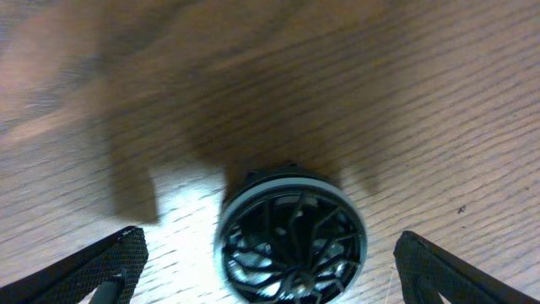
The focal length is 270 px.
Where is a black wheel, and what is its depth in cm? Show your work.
Pixel: (291, 241)
Edges: (216, 234), (365, 234)
Apparent span = 365 − 216 = 149 px
Actual span ≈ 4.9 cm
Distance = focal length × actual span / apparent span = 270 × 4.9 / 149 = 8.9 cm
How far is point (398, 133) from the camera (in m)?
0.105
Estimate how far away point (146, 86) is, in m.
0.092
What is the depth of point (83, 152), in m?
0.097
